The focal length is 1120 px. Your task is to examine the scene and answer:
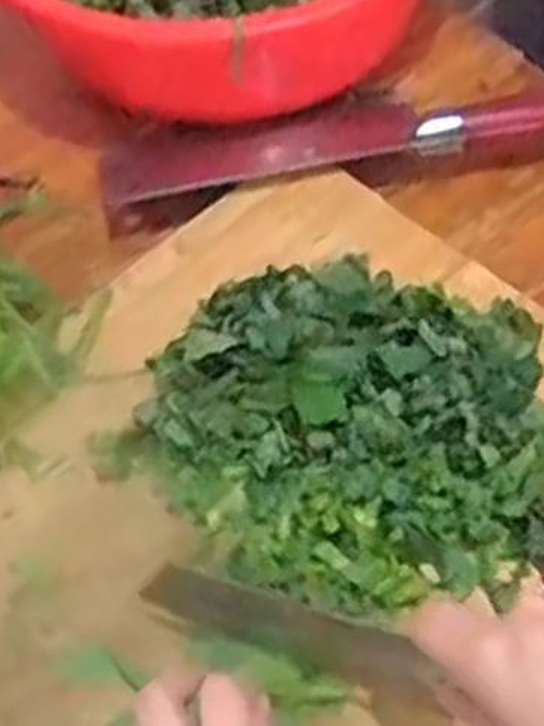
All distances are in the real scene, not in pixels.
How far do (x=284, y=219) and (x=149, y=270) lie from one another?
0.269 ft

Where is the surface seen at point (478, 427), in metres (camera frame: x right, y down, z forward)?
(0.097, 0.030, 0.525)

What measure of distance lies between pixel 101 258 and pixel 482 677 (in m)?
0.387

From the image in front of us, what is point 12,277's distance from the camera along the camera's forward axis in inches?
24.15

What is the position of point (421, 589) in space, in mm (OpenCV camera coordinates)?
(68, 103, 500)

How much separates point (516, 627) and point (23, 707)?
0.786 ft

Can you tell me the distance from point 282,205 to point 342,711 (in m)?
0.301

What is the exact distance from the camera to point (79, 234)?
0.681 metres

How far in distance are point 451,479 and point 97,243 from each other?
0.902 ft

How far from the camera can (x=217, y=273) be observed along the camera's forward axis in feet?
2.054

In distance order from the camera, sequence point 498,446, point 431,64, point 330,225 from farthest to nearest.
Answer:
point 431,64 → point 330,225 → point 498,446

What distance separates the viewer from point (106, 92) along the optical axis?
69.6cm

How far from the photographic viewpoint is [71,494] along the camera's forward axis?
0.553m

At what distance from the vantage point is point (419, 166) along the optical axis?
689 millimetres

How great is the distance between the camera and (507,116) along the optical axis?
665 mm

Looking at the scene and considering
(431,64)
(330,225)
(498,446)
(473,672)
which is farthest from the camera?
(431,64)

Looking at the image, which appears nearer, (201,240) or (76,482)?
(76,482)

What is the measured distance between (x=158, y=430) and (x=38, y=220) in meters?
0.198

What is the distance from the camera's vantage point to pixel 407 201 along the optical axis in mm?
686

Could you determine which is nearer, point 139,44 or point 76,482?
point 76,482

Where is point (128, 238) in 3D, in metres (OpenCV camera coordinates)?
(-0.084, -0.072, 0.676)

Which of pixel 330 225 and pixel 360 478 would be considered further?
pixel 330 225

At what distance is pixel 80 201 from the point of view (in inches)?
27.51
